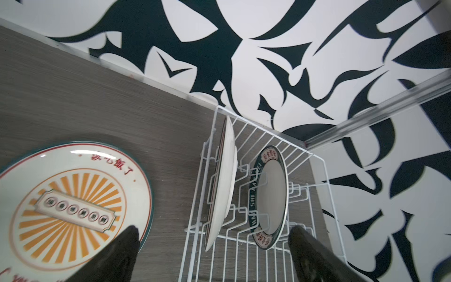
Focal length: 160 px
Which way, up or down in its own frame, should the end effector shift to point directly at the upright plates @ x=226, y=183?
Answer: down
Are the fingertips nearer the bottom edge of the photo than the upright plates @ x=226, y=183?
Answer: yes
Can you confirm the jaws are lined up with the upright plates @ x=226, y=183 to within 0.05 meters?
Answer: yes
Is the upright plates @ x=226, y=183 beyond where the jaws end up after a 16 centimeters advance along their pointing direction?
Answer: no
